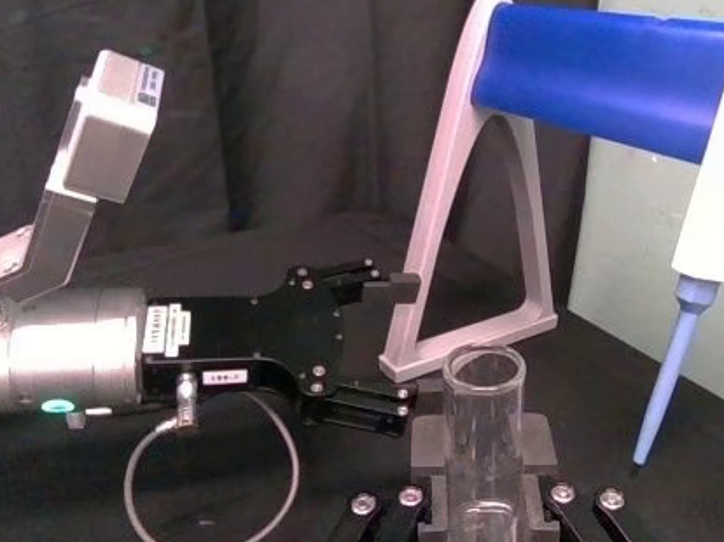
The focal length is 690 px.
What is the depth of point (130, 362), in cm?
31.9
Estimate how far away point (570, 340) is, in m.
0.592
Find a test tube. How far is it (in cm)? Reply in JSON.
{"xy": [485, 376], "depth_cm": 14.4}
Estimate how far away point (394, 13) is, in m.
0.802
